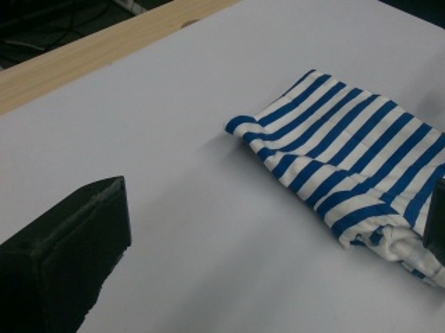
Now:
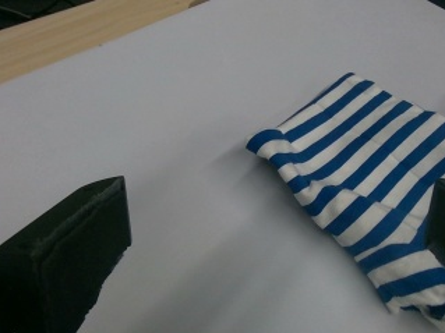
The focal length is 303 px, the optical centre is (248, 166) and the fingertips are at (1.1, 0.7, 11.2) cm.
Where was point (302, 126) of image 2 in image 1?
[273, 113]
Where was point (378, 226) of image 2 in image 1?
[327, 180]
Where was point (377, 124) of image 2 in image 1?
[334, 108]
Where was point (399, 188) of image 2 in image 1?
[352, 156]
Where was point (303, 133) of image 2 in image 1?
[274, 119]
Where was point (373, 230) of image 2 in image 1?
[323, 183]
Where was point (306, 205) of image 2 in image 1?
[272, 169]
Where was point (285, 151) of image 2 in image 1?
[256, 132]
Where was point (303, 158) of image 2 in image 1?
[273, 137]
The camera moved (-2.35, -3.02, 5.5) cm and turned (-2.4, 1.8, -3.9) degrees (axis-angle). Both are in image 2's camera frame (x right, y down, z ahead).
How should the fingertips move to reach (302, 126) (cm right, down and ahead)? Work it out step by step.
Same point in image 1: (273, 113)
Lens distortion: small
Without the rotation = (273, 113) rotated by (2.4, -1.8, 3.9) degrees = (268, 101)
Parallax in x = 268 − 302 = -34 px
Pixels from centre = 268 − 248 = 20 px
Depth = (focal length × move right − pixels from centre × move ahead) / parallax = (303 × (-2.35) − 20 × 5.5) / (-34) = (-712.05 − 110) / (-34) = -822.05 / (-34) = 24.2 cm
Right of the camera = (x − centre x) × depth / focal length = (302 − 248) × 24.2 / 303 = 4.3 cm
Down from the camera = (y − centre y) × depth / focal length = (126 − 166) × 24.2 / 303 = -3.2 cm
Offset = (right, down, depth) − fingertips = (4.3, -3.2, 24.2) − (1.1, 0.7, 11.2) = (3.2, -3.9, 13.0) cm
Between the fingers? no
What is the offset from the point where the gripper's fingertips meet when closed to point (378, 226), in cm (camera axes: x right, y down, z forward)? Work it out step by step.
Same point in image 1: (327, 180)
Lens distortion: small
Without the rotation = (327, 180) rotated by (2.4, -1.8, 3.9) degrees = (316, 172)
Parallax in x = 316 − 378 = -62 px
Pixels from centre = 316 − 248 = 68 px
Depth = (focal length × move right − pixels from centre × move ahead) / parallax = (303 × (-2.35) − 68 × 5.5) / (-62) = (-712.05 − 374) / (-62) = -1086.05 / (-62) = 17.5 cm
Right of the camera = (x − centre x) × depth / focal length = (378 − 248) × 17.5 / 303 = 7.5 cm
Down from the camera = (y − centre y) × depth / focal length = (226 − 166) × 17.5 / 303 = 3.5 cm
Offset = (right, down, depth) − fingertips = (7.5, 3.5, 17.5) − (1.1, 0.7, 11.2) = (6.4, 2.8, 6.3) cm
Between the fingers? no
